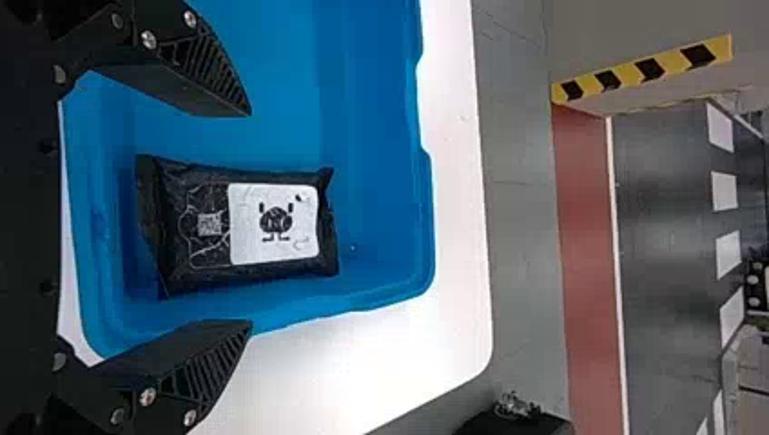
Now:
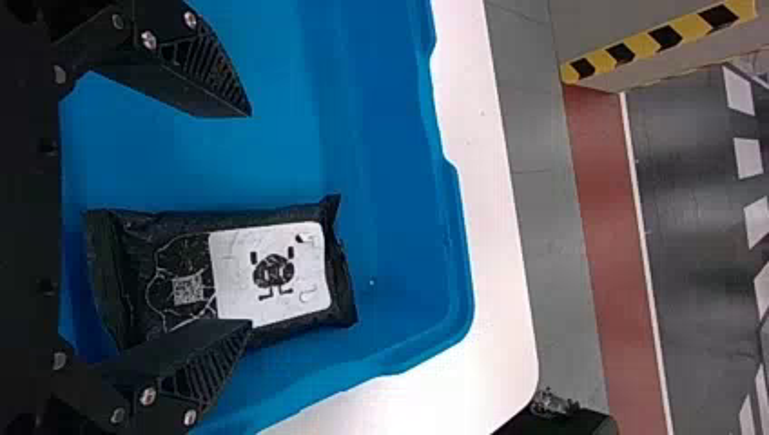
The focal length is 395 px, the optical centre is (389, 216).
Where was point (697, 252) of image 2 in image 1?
[667, 277]
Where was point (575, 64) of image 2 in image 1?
[565, 85]
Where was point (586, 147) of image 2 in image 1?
[569, 166]
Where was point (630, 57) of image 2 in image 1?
[616, 84]
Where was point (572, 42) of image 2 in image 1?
[564, 65]
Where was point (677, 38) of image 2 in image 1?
[660, 71]
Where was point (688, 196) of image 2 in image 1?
[663, 222]
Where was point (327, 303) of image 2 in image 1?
[315, 252]
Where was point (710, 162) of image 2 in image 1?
[686, 191]
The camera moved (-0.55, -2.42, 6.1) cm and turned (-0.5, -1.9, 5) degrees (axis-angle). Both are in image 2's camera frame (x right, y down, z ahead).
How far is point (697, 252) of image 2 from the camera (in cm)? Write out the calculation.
In image 1: (667, 277)
Lens distortion: small
Corrected for the turn = (667, 277) rotated by (0.5, 1.9, -5) degrees = (691, 249)
Shift in x = 691 − 697 = -6 px, too small to triangulate
Estimated depth ≈ 371.5 cm
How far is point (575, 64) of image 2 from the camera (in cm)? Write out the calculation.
In image 1: (565, 85)
Lens distortion: small
Corrected for the turn = (565, 85) rotated by (0.5, 1.9, -5) degrees = (569, 63)
Shift in x = 569 − 575 = -6 px, too small to triangulate
Estimated depth ≈ 211.2 cm
